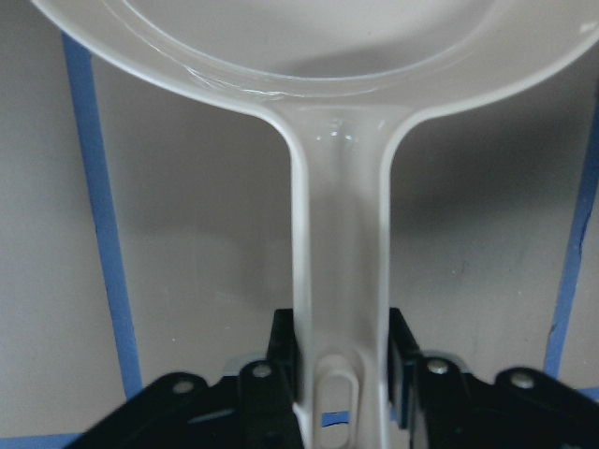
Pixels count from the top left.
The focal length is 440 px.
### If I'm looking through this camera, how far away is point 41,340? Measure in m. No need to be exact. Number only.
0.22

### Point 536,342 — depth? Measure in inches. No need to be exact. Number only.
10

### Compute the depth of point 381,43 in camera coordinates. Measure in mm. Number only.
183

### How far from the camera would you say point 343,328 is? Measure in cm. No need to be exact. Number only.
15

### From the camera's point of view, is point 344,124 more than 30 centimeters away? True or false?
false

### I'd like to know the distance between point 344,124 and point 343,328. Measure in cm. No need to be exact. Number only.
7

